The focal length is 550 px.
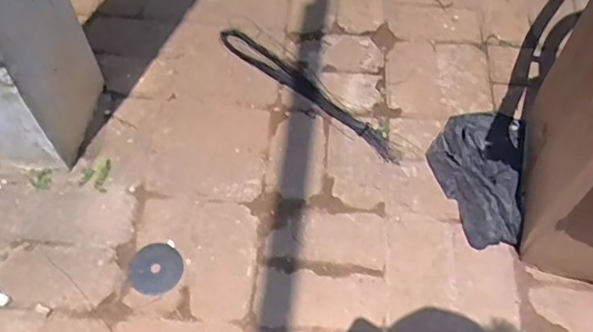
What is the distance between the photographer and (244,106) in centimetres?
111.6

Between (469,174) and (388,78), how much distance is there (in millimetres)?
296

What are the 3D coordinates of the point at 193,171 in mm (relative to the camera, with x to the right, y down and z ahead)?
(-192, 10, 1029)

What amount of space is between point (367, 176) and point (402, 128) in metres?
0.136

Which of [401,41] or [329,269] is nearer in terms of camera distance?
[329,269]

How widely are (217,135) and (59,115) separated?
0.285 meters

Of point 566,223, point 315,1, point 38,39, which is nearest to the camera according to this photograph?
point 566,223

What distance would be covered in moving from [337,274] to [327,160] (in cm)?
23.1

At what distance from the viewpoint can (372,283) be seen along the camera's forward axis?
0.910m

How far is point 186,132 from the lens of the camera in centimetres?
107.3

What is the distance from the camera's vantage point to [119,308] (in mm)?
886

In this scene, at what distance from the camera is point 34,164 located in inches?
40.23

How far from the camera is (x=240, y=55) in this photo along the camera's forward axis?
119.1 centimetres

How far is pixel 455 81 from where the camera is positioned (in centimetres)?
116.3

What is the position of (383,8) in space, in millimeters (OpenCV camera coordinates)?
(202, -368, 1281)

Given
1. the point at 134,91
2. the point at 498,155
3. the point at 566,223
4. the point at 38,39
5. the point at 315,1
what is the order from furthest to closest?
the point at 315,1 → the point at 134,91 → the point at 498,155 → the point at 38,39 → the point at 566,223

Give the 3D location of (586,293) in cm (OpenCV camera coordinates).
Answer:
(47.6, 21.0, 90.0)

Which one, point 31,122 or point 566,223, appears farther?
point 31,122

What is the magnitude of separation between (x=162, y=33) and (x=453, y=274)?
2.652 feet

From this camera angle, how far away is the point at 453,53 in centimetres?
121.0

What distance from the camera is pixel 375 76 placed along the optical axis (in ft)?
3.830

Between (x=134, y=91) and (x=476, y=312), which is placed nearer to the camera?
(x=476, y=312)

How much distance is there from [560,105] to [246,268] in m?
0.598
